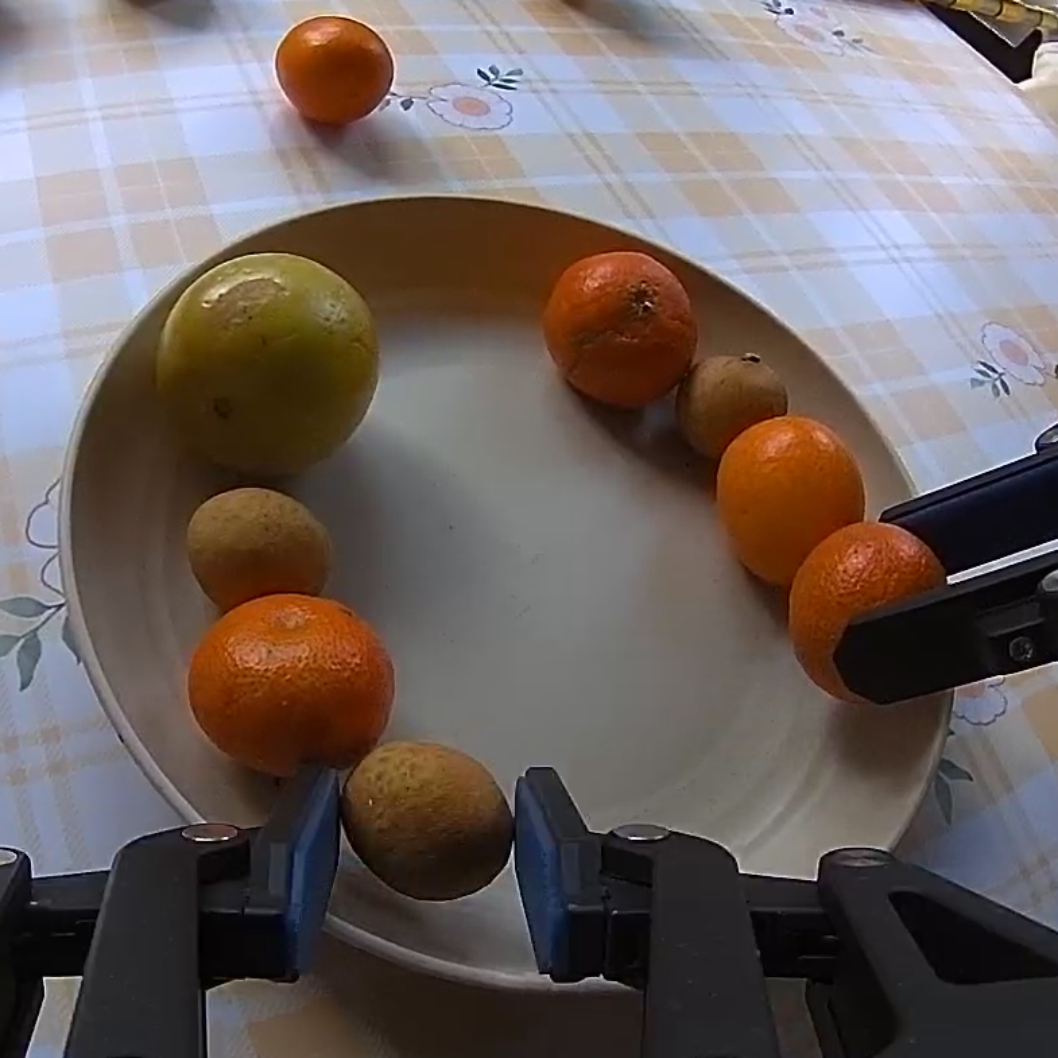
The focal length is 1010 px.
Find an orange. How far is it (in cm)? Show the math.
Pixel: (293, 682)
Edges: (189, 696), (393, 671)
Apparent span = sqrt((393 - 189)^2 + (696 - 671)^2) = 206 px
True span ≈ 3.5 cm
Depth = focal length * true span / apparent span = 1010 * 3.5 / 206 = 17.2 cm
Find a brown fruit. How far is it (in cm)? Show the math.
Pixel: (427, 821)
Edges: (427, 743), (427, 899)
Apparent span = 899 - 743 = 156 px
True span ≈ 2.4 cm
Depth = focal length * true span / apparent span = 1010 * 2.4 / 156 = 15.5 cm
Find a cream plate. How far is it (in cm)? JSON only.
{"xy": [533, 547], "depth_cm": 22.8}
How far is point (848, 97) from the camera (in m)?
0.407
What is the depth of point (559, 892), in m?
0.108
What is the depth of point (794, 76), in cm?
40.7
